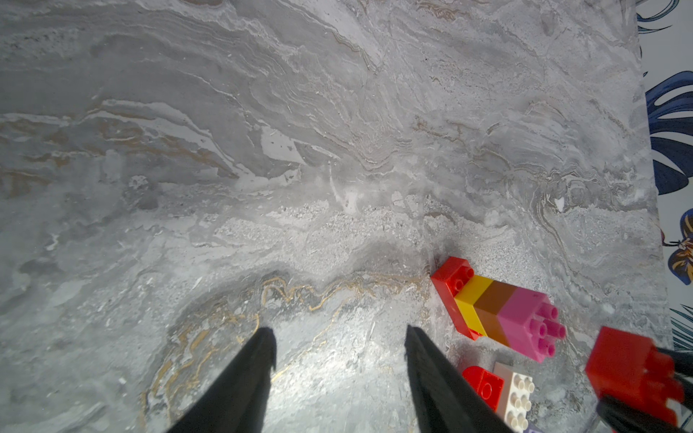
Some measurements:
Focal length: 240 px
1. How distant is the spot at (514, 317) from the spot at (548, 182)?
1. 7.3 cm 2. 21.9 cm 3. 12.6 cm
2
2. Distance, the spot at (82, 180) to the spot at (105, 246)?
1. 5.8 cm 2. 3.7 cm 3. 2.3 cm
2
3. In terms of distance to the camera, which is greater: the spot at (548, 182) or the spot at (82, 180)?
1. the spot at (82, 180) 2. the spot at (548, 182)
2
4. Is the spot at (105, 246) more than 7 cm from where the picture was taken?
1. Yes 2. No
1
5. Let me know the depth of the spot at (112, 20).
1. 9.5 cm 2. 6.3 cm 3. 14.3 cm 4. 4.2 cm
3
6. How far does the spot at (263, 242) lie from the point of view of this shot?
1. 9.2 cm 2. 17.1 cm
2
